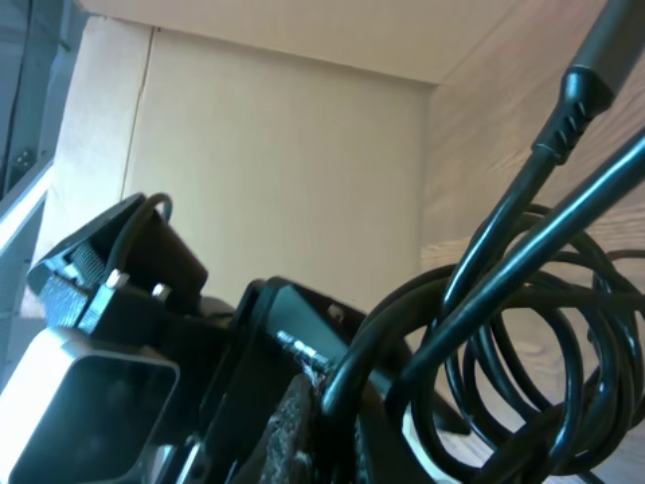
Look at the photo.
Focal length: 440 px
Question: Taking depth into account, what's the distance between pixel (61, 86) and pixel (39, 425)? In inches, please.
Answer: approx. 137.3 inches

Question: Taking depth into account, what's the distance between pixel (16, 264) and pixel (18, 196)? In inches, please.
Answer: approx. 22.8 inches

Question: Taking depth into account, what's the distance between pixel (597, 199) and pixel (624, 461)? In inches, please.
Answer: approx. 19.0 inches

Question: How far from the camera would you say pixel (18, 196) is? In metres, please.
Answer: approx. 2.642 metres

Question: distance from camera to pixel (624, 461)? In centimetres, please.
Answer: approx. 41.2 centimetres

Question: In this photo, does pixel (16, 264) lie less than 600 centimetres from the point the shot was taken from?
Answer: yes

